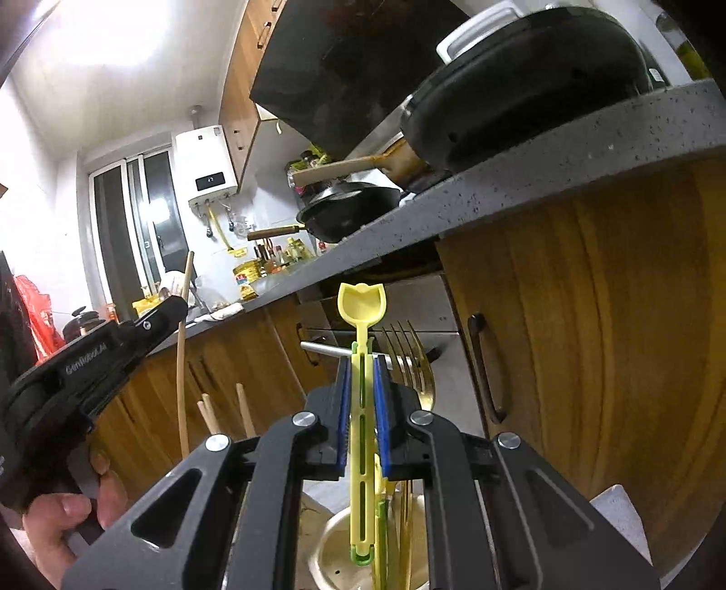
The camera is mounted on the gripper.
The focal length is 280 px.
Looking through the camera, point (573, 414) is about 8.3 inches away.
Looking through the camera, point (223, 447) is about 2.5 inches away.
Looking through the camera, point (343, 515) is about 5.0 inches away.
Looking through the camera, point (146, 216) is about 59.1 inches away.
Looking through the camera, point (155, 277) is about 59.7 inches away.
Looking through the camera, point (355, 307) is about 5.4 inches away.
